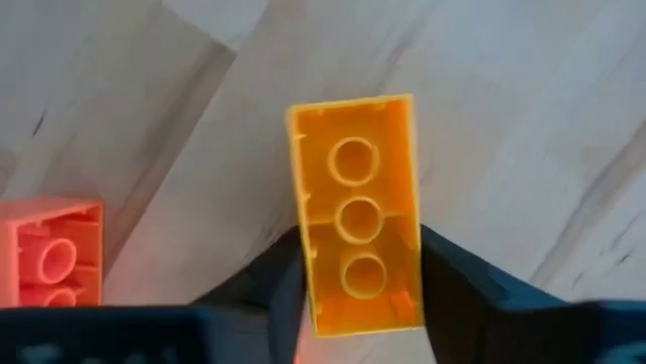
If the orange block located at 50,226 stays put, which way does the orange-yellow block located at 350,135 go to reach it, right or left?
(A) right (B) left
B
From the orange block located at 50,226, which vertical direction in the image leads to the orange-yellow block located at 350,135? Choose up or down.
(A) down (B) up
B
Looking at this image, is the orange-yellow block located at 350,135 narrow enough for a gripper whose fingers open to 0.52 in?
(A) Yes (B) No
B
